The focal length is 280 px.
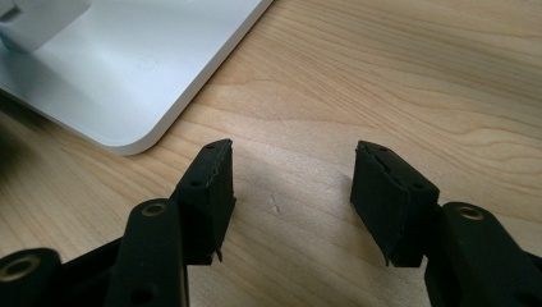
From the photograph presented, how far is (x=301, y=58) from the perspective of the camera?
0.146 meters

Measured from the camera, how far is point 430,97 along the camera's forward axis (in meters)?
0.128

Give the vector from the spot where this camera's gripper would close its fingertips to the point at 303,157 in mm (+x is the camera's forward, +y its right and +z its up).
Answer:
(6, 5, 5)

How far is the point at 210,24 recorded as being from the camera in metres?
0.154

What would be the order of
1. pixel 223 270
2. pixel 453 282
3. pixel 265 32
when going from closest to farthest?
pixel 453 282 < pixel 223 270 < pixel 265 32

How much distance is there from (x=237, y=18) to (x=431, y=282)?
0.148 meters

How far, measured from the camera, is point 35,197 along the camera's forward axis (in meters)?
0.118

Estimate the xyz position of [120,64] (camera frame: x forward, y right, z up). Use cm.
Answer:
(14.7, -8.0, 4.7)

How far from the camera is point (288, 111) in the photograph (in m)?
0.130

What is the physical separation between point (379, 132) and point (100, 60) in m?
0.148

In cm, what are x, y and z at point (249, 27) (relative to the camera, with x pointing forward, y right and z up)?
(15.4, -1.1, 7.0)

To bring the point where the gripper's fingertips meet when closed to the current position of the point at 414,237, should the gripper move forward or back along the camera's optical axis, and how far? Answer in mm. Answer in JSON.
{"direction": "back", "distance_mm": 44}

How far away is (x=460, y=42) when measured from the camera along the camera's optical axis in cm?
14.3

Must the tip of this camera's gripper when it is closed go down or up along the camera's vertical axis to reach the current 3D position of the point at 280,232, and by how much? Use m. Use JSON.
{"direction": "down", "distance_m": 0.023}

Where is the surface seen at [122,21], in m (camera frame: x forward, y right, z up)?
(0.163, -0.088, 0.078)

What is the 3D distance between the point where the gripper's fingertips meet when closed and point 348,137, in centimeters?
3.0

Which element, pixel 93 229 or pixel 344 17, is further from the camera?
pixel 344 17

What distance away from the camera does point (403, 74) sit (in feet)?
0.445

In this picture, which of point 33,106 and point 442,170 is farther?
point 33,106

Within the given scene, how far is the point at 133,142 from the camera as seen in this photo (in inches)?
4.47

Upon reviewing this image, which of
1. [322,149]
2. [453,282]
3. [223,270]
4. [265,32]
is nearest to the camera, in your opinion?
[453,282]

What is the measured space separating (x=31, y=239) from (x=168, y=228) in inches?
3.58

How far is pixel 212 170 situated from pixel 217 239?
1.8 centimetres

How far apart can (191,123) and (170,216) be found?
76mm

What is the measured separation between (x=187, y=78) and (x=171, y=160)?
0.044 m

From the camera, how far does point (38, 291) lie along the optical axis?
0.048 meters
